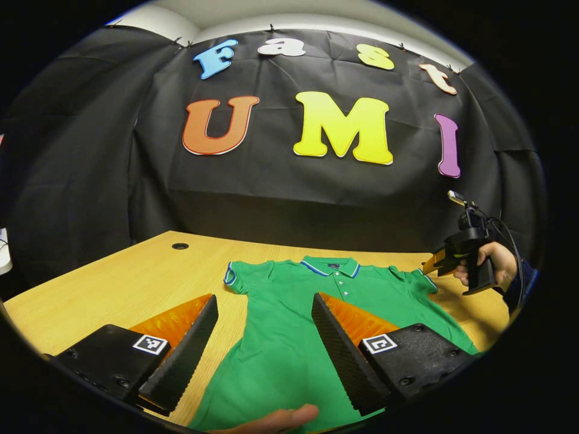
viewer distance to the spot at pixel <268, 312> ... 26.6 cm
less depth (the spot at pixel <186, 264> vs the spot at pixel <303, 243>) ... The spot at pixel <186, 264>
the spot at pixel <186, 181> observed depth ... 61.1 cm
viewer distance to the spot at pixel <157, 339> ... 5.7 cm
